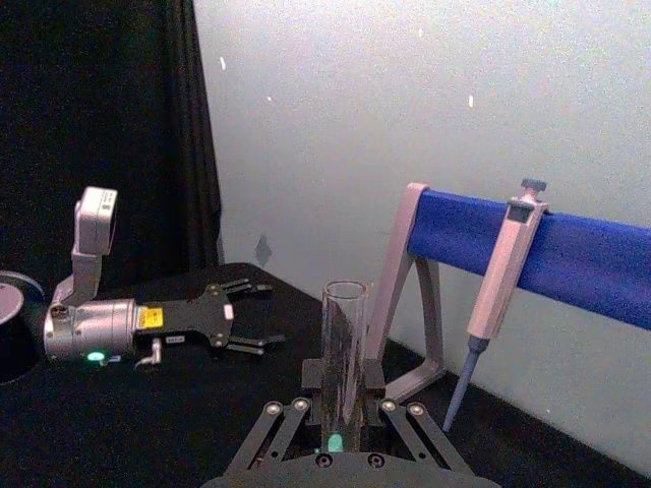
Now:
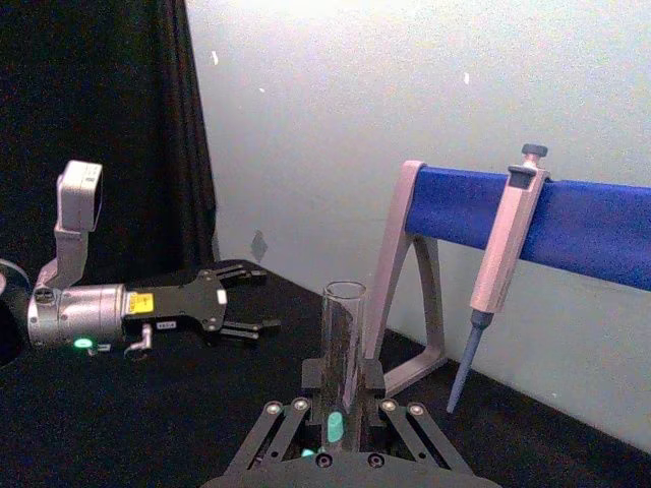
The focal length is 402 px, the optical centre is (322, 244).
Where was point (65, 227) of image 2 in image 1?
[82, 250]
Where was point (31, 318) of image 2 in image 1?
[47, 333]
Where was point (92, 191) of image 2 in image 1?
[108, 218]
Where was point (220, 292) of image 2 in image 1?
[226, 307]
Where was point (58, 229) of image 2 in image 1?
[75, 252]
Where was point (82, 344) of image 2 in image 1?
[95, 357]
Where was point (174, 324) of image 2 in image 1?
[182, 339]
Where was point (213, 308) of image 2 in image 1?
[220, 324]
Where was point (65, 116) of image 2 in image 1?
[75, 120]
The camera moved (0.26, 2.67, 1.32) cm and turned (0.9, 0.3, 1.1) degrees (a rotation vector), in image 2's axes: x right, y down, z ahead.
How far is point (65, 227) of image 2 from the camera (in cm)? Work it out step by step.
Same point in image 1: (82, 250)
Lens distortion: small
Without the rotation = (82, 250) rotated by (-0.9, -0.3, -1.1) degrees = (79, 261)
Shift in y = 261 - 227 = 34 px
Pixels from centre = 261 - 244 = 17 px
Depth = (focal length * move down - pixels from centre * move ahead) / shift = (402 * 2.67 - 17 * 1.32) / 34 = (1073.34 - 22.44) / 34 = 1050.9 / 34 = 30.9 cm
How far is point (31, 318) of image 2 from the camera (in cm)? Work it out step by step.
Same point in image 1: (47, 333)
Lens distortion: small
Without the rotation = (47, 333) rotated by (-0.9, -0.3, -1.1) degrees = (45, 345)
Shift in y = 345 - 318 = 27 px
Pixels from centre = 345 - 244 = 101 px
Depth = (focal length * move down - pixels from centre * move ahead) / shift = (402 * 2.67 - 101 * 1.32) / 27 = (1073.34 - 133.32) / 27 = 940.02 / 27 = 34.8 cm
